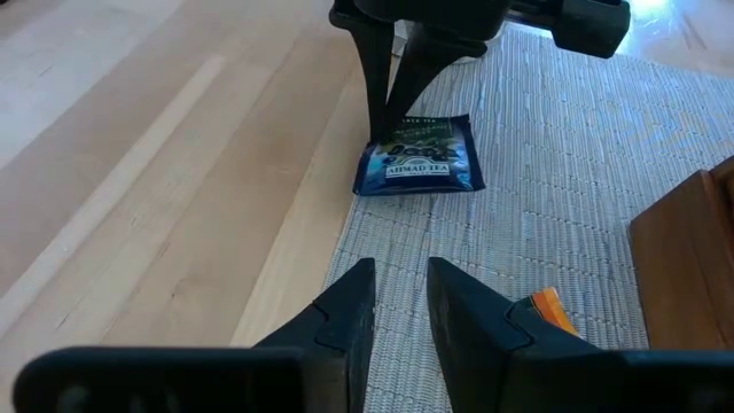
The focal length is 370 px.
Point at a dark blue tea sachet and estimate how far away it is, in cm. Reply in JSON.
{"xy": [419, 161], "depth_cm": 21.1}
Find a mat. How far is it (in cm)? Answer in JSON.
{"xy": [551, 149], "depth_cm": 23.9}
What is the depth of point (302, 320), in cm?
6.6
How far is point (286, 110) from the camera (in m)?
0.232
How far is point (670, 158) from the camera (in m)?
0.249
